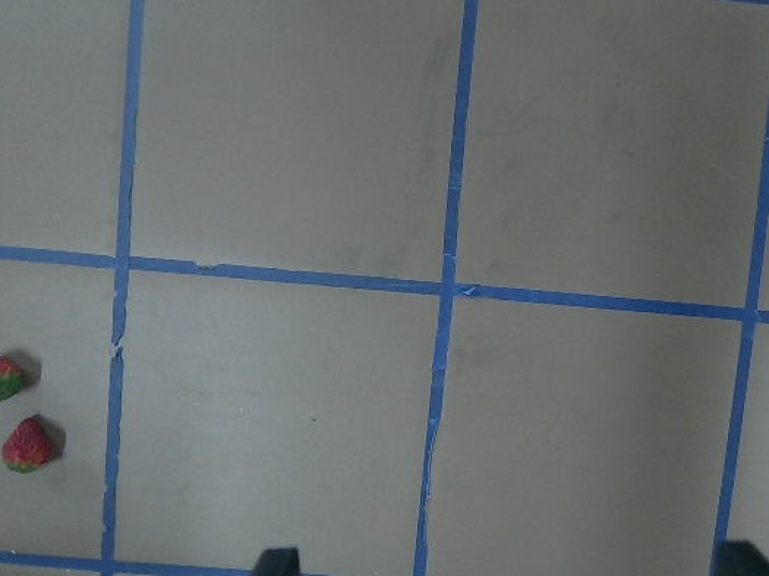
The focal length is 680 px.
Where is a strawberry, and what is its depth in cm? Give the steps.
Position in the image: (28, 449)
Edges: (15, 431), (38, 467)
Span in the image = √((38 - 15)² + (467 - 431)²) = 43 px
Physical span ≈ 3.1 cm
Depth = focal length · physical span / span in the image = 680 · 3.1 / 43 = 49.0 cm
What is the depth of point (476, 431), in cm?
53.1
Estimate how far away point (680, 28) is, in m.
0.51
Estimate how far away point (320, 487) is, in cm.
53.1
